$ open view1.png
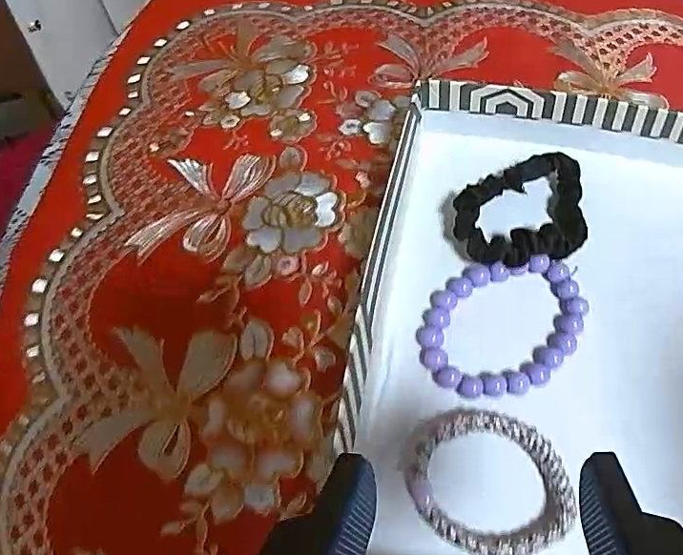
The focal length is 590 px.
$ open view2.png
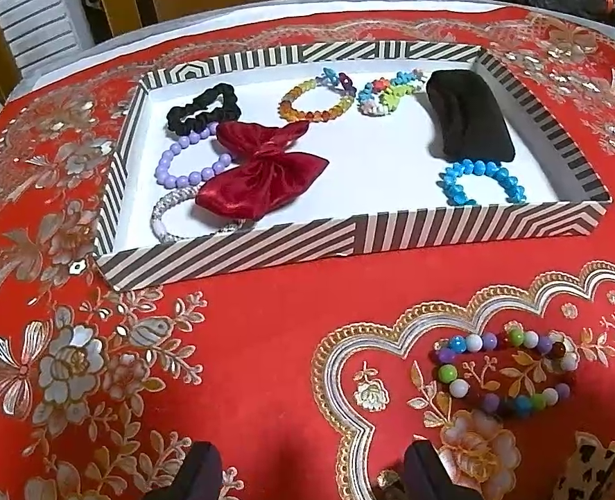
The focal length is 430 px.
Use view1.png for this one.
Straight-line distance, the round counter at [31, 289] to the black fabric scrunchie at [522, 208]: 25.9 cm.
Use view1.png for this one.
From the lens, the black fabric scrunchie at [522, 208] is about 26.5 cm away.
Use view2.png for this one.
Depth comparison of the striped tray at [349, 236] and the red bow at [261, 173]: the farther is the red bow.
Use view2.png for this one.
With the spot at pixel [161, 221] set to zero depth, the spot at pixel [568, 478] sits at -12.9 cm.
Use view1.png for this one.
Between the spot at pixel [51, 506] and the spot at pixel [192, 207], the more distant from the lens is the spot at pixel [192, 207].
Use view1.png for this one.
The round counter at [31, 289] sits 28.8 cm from the camera.
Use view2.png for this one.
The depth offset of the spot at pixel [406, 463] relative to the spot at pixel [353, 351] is -11.0 cm.
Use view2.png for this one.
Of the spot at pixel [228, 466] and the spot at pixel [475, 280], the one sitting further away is the spot at pixel [475, 280].
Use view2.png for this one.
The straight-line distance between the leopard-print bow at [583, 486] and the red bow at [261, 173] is 25.2 cm.
